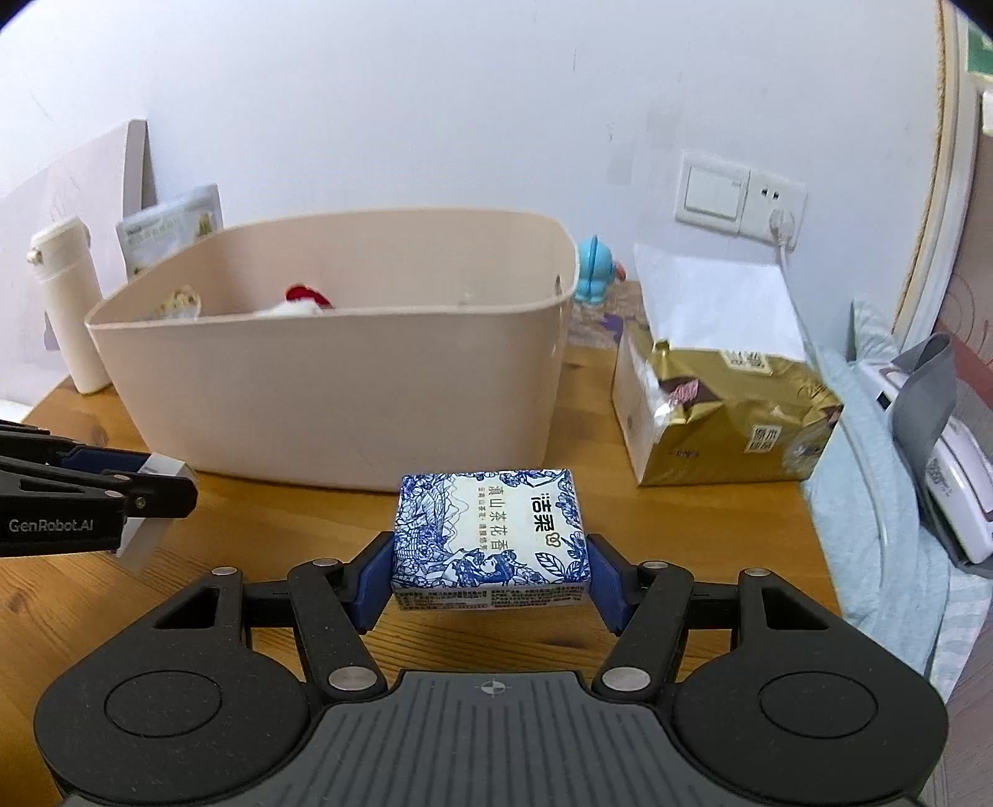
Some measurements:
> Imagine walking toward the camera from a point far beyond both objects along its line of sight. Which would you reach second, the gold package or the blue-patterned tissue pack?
the blue-patterned tissue pack
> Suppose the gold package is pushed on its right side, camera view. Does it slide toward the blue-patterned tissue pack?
yes
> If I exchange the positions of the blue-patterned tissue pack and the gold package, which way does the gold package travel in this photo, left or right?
left
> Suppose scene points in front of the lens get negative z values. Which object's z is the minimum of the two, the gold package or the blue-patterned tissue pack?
the gold package
